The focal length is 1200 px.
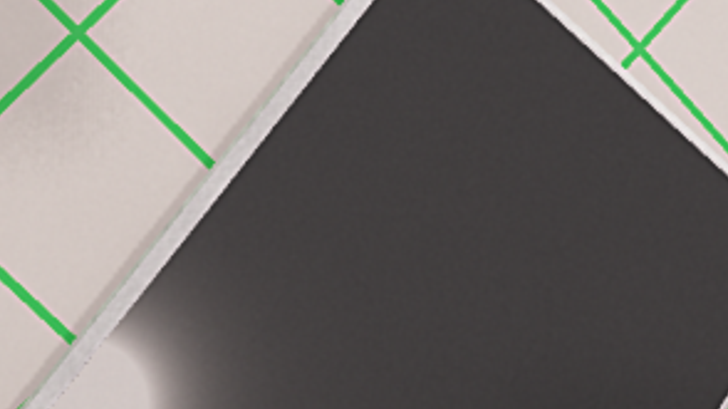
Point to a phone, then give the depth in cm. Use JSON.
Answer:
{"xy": [385, 343], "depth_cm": 14.6}

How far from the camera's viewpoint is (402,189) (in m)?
0.147

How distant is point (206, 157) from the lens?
0.148m

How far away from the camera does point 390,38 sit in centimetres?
14.7

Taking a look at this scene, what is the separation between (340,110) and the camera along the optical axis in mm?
145

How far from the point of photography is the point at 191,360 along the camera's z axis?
139mm

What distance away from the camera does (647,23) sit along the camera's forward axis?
167 mm

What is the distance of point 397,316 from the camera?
147mm
